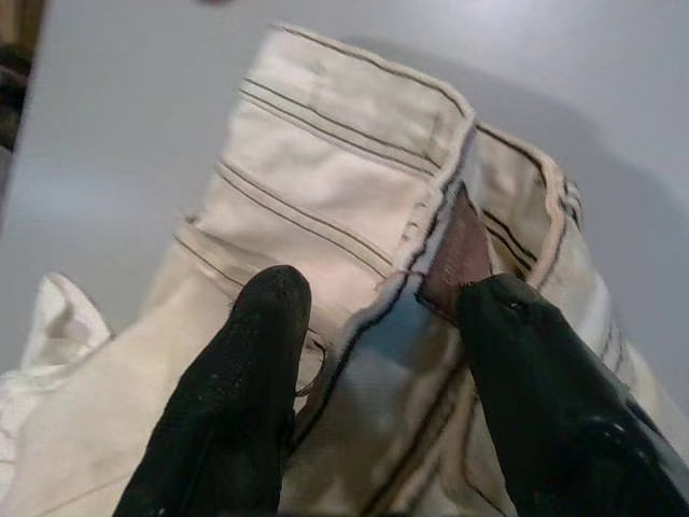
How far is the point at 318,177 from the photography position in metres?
0.149

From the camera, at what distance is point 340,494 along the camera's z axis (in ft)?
0.317

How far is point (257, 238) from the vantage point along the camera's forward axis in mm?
161

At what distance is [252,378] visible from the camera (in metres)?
0.066

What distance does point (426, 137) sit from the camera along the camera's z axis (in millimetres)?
130

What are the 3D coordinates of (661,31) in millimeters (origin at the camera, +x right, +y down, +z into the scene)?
(102, -74, 141)

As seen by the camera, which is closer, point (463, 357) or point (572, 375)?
point (572, 375)

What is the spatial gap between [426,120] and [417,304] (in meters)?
0.062

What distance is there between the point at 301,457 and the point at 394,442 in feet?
0.075

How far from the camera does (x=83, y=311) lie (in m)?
0.344

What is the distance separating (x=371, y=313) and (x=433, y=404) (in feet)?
0.094

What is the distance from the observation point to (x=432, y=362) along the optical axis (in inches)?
3.95

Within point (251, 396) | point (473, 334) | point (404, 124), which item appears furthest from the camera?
point (404, 124)

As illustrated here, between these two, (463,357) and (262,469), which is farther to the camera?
(463,357)

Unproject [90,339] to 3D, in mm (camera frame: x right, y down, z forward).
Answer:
(-193, 60, 328)

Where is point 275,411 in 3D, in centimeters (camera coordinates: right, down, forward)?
(-1.2, 2.5, 7.1)

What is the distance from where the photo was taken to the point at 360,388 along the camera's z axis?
9.5 centimetres

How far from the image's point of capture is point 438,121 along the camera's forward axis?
12.8 centimetres

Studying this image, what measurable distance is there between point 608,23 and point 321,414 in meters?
0.160

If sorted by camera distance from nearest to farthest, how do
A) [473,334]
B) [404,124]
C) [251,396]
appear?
1. [251,396]
2. [473,334]
3. [404,124]

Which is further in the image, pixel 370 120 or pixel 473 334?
pixel 370 120

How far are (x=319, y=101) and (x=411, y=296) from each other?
0.256 ft

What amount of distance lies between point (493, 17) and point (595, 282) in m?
0.119
